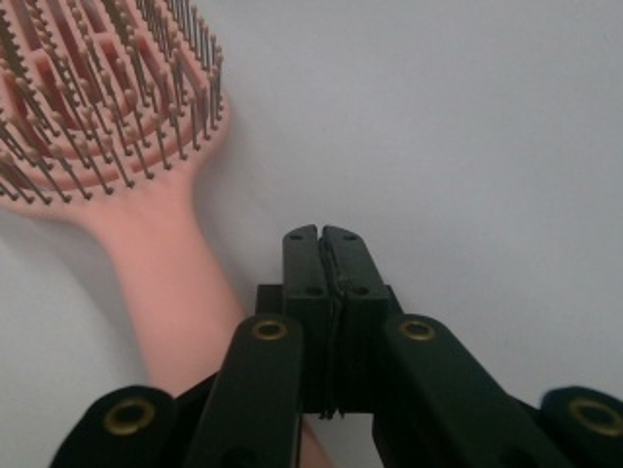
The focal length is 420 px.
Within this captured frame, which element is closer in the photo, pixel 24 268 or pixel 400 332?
pixel 400 332

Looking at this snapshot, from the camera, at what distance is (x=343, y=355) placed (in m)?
0.071

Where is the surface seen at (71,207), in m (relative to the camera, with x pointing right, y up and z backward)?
(-0.059, 0.006, -0.100)

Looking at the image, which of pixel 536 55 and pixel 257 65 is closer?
pixel 257 65

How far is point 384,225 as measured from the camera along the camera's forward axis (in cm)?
12.5

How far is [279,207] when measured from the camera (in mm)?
123

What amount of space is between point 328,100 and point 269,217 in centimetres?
4.8

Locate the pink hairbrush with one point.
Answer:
(80,127)

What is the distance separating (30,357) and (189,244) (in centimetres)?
4.7

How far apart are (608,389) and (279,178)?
0.344 ft

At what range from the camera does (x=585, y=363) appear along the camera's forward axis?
11.7 cm

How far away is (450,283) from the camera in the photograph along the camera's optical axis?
0.121 metres

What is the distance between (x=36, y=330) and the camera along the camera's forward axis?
10.0 cm

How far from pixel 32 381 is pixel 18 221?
4.3 centimetres

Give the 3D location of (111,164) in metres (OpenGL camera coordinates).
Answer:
(-0.051, 0.018, -0.104)

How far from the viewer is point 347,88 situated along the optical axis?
0.474 ft

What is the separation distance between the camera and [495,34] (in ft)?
0.546

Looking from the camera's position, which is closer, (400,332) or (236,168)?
(400,332)
